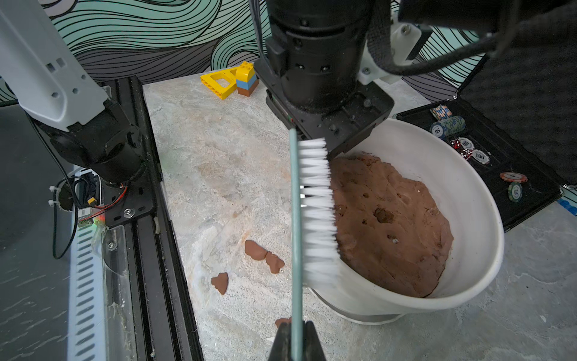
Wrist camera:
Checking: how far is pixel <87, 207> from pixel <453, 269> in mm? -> 500
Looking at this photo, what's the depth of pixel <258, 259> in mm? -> 311
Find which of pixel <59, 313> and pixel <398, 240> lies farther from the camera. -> pixel <59, 313>
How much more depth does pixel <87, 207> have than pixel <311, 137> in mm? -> 174
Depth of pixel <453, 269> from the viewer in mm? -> 192
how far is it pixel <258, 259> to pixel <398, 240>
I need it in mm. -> 198
